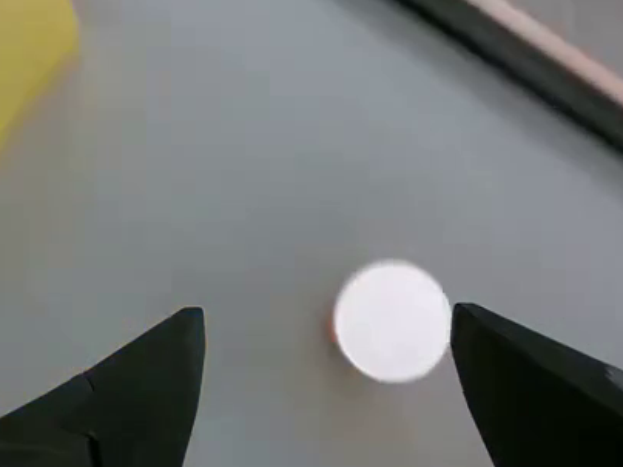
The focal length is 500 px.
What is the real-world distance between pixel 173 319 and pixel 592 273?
24.3 cm

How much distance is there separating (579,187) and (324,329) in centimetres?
15.8

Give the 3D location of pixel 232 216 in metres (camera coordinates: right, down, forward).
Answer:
(-0.042, -0.009, 0.263)

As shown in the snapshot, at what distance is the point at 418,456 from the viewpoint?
0.801ft

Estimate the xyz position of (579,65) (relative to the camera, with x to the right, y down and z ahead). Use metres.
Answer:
(0.150, -0.095, 0.290)

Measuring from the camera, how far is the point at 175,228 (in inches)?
10.23

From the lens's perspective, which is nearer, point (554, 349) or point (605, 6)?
point (554, 349)

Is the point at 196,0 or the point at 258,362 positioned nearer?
the point at 258,362

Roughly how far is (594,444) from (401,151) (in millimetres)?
223

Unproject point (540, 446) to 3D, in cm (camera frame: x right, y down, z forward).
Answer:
(3.5, 3.3, 7.7)

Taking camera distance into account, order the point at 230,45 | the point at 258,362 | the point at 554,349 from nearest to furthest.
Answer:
the point at 554,349, the point at 258,362, the point at 230,45

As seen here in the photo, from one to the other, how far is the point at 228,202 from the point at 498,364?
19.7 centimetres

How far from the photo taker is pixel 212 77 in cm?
27.8

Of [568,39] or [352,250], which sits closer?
[352,250]

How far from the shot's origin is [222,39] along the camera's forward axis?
0.28m

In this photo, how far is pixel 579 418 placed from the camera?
6.8 centimetres

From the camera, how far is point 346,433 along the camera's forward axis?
0.802ft

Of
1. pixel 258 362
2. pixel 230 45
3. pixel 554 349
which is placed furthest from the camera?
pixel 230 45

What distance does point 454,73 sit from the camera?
28.8 cm

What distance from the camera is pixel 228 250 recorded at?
0.851 feet

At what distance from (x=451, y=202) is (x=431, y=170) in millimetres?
21

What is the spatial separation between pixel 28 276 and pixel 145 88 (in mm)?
117

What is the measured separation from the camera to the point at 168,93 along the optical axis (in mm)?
275
